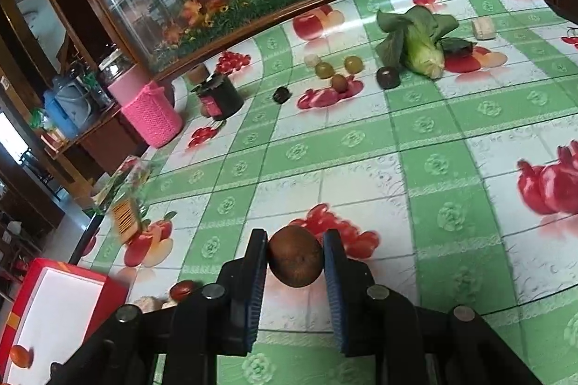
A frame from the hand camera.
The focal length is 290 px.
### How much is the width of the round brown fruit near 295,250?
Roughly 2.5 centimetres.

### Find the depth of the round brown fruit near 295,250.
About 11.0 centimetres from the camera.

